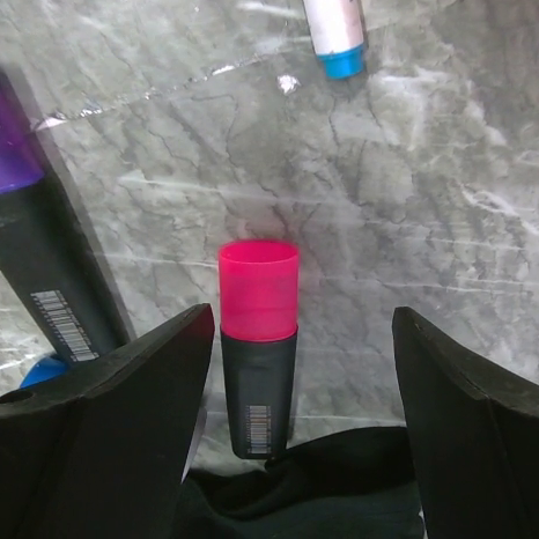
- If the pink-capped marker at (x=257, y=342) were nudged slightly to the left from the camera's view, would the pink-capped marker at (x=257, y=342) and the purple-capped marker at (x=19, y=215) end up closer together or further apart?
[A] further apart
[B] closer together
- B
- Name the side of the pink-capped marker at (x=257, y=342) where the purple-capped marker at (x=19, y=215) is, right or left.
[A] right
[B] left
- B
